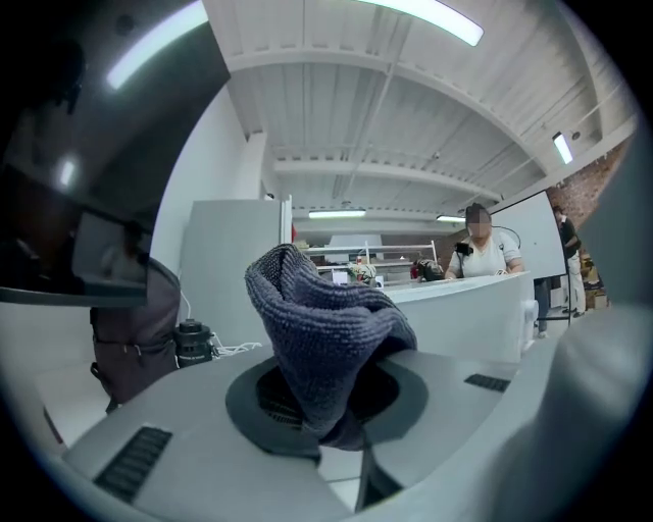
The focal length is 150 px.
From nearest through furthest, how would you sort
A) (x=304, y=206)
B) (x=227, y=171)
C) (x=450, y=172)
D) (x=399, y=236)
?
1. (x=227, y=171)
2. (x=450, y=172)
3. (x=304, y=206)
4. (x=399, y=236)

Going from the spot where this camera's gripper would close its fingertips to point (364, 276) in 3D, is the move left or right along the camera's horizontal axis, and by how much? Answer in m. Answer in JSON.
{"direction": "right", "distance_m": 0.480}

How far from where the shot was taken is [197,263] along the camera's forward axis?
0.635m

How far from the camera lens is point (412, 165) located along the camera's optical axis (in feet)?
7.319

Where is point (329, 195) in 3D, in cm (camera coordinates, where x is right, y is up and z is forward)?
(10.9, 136.2, 315.6)

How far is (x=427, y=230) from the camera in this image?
4163 millimetres

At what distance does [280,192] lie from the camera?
2.874 meters

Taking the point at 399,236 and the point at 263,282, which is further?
the point at 399,236

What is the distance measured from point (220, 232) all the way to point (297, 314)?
2.652 ft

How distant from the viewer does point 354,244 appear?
173.61 inches

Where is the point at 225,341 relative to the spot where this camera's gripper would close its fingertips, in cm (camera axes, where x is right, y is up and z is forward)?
(-47.3, -34.0, 49.9)

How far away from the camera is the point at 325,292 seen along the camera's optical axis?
67mm

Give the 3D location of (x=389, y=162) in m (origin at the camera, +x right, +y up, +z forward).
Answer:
(1.088, 1.606, 2.211)

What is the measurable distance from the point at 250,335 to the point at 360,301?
0.759 metres

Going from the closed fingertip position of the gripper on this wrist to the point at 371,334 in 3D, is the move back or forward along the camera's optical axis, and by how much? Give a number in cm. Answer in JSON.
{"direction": "back", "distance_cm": 4.7}

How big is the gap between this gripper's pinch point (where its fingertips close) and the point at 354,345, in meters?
0.053

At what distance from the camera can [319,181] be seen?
271.2 cm

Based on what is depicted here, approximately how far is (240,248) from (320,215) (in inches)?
98.95

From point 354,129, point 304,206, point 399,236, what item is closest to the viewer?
point 354,129

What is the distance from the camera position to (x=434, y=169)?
2.264m

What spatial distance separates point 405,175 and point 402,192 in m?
0.854

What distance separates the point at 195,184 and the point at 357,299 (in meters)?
1.181

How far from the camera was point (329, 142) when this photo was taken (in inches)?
71.49

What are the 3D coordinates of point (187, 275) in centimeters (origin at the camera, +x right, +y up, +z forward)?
(-68.2, -8.6, 61.7)

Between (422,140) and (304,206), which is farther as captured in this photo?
(304,206)

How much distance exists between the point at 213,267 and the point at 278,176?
91.39 inches

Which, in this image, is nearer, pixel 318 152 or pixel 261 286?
pixel 261 286
